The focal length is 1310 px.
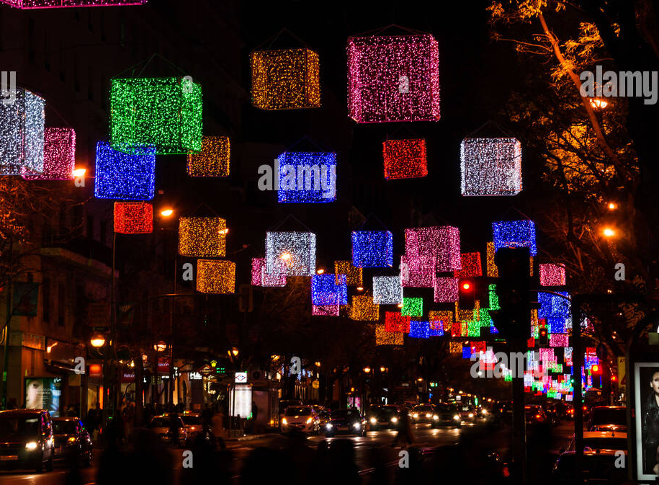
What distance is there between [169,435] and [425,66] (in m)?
20.3

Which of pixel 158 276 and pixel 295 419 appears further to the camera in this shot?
pixel 158 276

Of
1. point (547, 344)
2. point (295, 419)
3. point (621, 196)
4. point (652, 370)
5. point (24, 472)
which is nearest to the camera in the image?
point (652, 370)

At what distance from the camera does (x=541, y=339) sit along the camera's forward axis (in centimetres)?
4742

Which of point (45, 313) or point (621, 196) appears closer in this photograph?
point (621, 196)

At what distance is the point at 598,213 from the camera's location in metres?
36.7

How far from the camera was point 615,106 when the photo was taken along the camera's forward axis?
30.7 meters

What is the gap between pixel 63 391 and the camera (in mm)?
61320

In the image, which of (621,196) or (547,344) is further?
(547,344)

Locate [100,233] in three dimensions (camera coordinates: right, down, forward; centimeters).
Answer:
(-1179, -44, 6736)

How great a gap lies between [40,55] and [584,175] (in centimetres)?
2888

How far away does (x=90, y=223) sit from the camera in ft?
214

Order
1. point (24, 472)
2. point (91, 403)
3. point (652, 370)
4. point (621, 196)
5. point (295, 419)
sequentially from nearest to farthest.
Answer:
point (652, 370)
point (621, 196)
point (24, 472)
point (295, 419)
point (91, 403)

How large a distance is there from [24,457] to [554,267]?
21595 millimetres

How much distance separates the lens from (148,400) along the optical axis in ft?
260

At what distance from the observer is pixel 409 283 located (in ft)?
137

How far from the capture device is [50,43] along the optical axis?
56.6 meters

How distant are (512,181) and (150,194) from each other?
9892mm

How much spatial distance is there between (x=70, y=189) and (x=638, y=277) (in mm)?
21876

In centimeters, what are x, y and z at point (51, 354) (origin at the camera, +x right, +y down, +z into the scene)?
(-1298, 521, 6114)

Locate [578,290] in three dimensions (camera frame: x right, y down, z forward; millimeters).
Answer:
(8137, 1573, 43170)

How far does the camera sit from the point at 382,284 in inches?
1984

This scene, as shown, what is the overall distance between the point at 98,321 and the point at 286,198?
78.0ft
